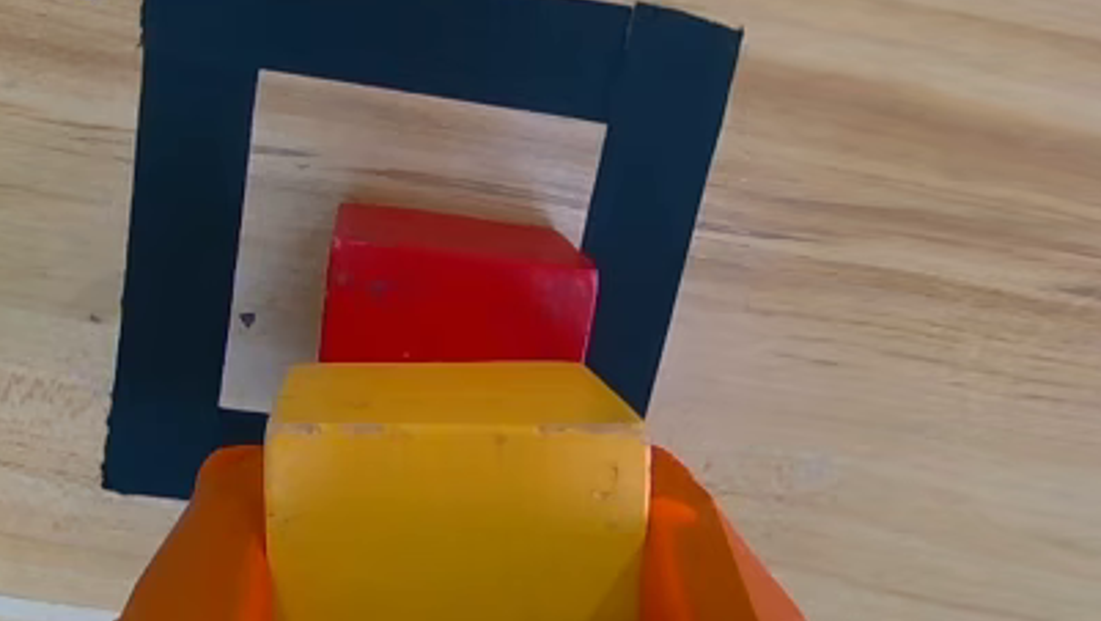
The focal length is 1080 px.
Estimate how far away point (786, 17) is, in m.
0.186
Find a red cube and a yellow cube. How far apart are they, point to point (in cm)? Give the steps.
Red cube: at (459, 281), depth: about 16.0 cm
Yellow cube: at (459, 515), depth: about 12.0 cm
Difference in the image plane: about 3.1 cm
Depth difference = 16.0 - 12.0 = 4.0 cm
Straight-line distance = sqrt(difference in the image plane^2 + depth difference^2) = sqrt(3.1^2 + 4.0^2) = 5.1 cm
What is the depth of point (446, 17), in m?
0.185
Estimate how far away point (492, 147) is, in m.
0.192
